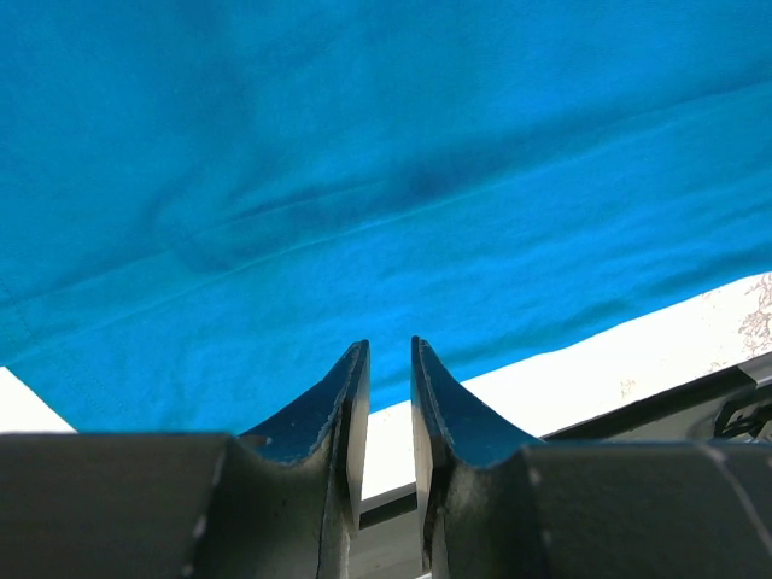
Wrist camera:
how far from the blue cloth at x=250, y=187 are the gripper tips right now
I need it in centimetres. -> From the fingertips, the distance to the blue cloth at x=250, y=187 comes to 7.2 centimeters.
